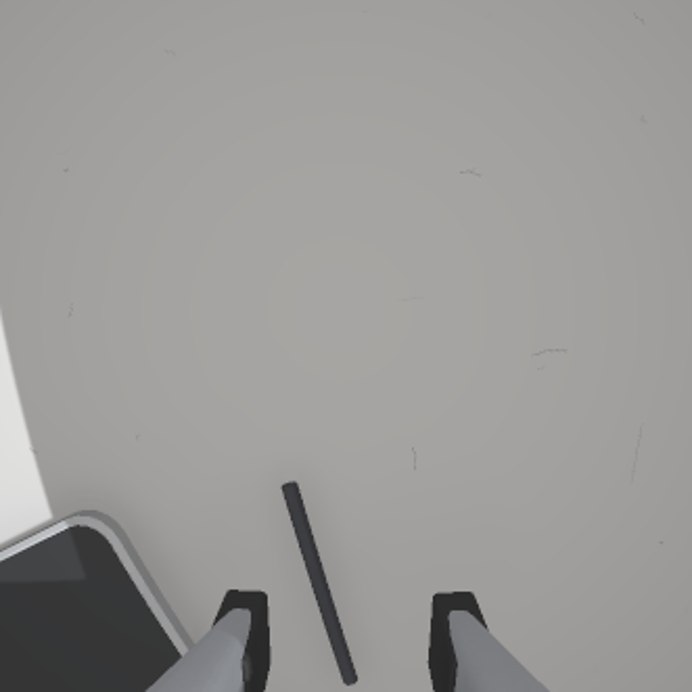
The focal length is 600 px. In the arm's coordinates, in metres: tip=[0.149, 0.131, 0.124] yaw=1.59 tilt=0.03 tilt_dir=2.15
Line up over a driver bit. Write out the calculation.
Driver bit: pixel (318, 582)
Going straight down, the gripper lands at: (347, 567)
Error right in the picture ≈ -0.007 m
Error up in the picture ≈ -0.002 m
Picture right, in the arm's axes = (cos(yaw), sin(yaw)) = (cos(1.59), sin(1.59)) = (-0.019, 1.000)
Picture up, in the arm's axes = (-sin(yaw), cos(yaw)) = (-1.000, -0.019)
Move = error right * picture right + error up * picture up = -0.007 * (-0.019, 1.000) + (-0.002) * (-1.000, -0.019) = (0.002, -0.007) m
Target = tip + move = (0.149, 0.131) + (0.002, -0.007) = (0.151, 0.124) m
Distance to move = sqrt(0.002^2 + (-0.007)^2) = 0.007 m
Lined up before moving (within 0.02 m)? 0.007 < 0.02, so yes
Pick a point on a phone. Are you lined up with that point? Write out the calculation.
Phone: pixel (93, 655)
Going straight down, the gripper lands at: (347, 567)
Error right in the picture ≈ -0.070 m
Error up in the picture ≈ -0.027 m
Picture right, in the arm's axes = (cos(yaw), sin(yaw)) = (cos(1.59), sin(1.59)) = (-0.019, 1.000)
Picture up, in the arm's axes = (-sin(yaw), cos(yaw)) = (-1.000, -0.019)
Move = error right * picture right + error up * picture up = -0.070 * (-0.019, 1.000) + (-0.027) * (-1.000, -0.019) = (0.028, -0.069) m
Target = tip + move = (0.149, 0.131) + (0.028, -0.069) = (0.177, 0.062) m
Distance to move = sqrt(0.028^2 + (-0.069)^2) = 0.074 m
Lined up (within 0.02 m)? 0.074 >= 0.02, so no
